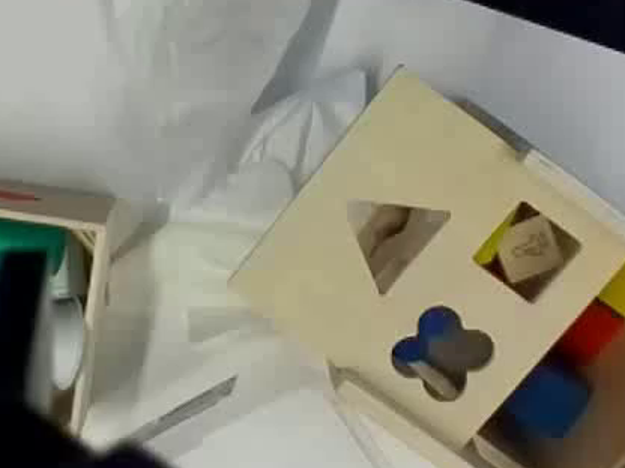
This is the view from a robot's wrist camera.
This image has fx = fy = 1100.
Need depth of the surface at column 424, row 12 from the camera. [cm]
60.0 cm, roughly.
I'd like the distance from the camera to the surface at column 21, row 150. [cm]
Around 60.3 cm.
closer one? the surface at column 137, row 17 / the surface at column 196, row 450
The surface at column 137, row 17 is nearer.
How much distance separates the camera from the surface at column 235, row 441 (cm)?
About 66.6 cm from the camera.
